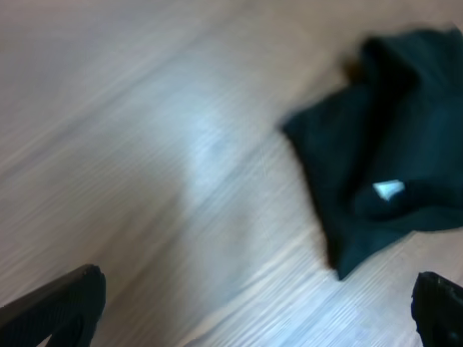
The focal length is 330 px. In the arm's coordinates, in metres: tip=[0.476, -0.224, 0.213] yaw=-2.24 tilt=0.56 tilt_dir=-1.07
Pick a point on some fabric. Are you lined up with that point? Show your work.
Fabric: pixel (431, 152)
Going straight down, the gripper lands at: (203, 216)
Offset right in the picture ≈ 0.172 m
Offset up in the picture ≈ 0.058 m
Picture right, in the arm's axes = (cos(yaw), sin(yaw)) = (cos(-2.24), sin(-2.24)) = (-0.620, -0.784)
Picture up, in the arm's axes = (-sin(yaw), cos(yaw)) = (0.784, -0.620)
Move = offset right × picture right + offset up × picture up = 0.172 × (-0.620, -0.784) + 0.058 × (0.784, -0.620) = (-0.061, -0.171) m
Target = tip + move = (0.476, -0.224) + (-0.061, -0.171) = (0.415, -0.395) m
Distance to move = √((-0.061)² + (-0.171)²) = 0.182 m
Lined up (within 0.02 m)? 0.182 ≥ 0.02, so no
